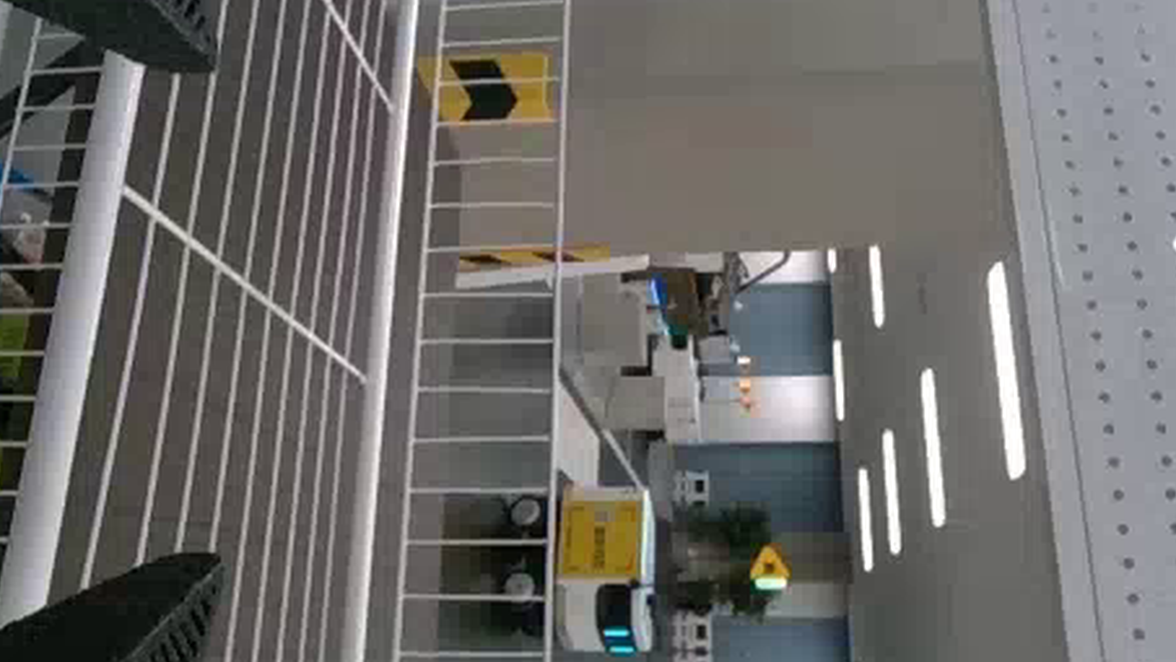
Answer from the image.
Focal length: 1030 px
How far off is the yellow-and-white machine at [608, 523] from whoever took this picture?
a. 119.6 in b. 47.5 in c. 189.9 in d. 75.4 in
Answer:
c
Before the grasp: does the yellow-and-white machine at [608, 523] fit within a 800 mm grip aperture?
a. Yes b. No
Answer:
a
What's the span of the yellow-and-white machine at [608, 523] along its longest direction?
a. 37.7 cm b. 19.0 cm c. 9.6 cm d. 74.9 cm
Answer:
d
